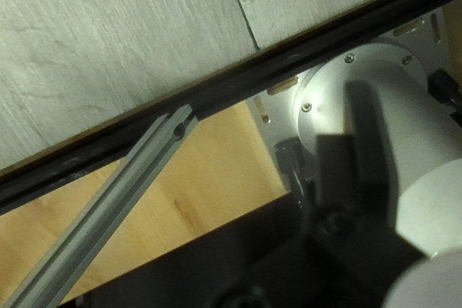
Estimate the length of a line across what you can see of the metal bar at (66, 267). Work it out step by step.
Real span: about 2.7 cm
Edges: (48, 251), (80, 278)
Apparent span = sqrt((80 - 48)^2 + (278 - 251)^2) = 42 px
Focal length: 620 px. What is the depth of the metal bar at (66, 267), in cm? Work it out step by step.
Distance from the camera = focal length * real span / apparent span = 620 * 2.7 / 42 = 39.9 cm
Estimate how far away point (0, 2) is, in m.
0.41
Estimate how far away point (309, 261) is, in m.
0.11
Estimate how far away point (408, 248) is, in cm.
10.3
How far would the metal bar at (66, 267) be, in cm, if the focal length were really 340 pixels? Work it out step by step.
Distance from the camera = focal length * real span / apparent span = 340 * 2.7 / 42 = 21.9 cm
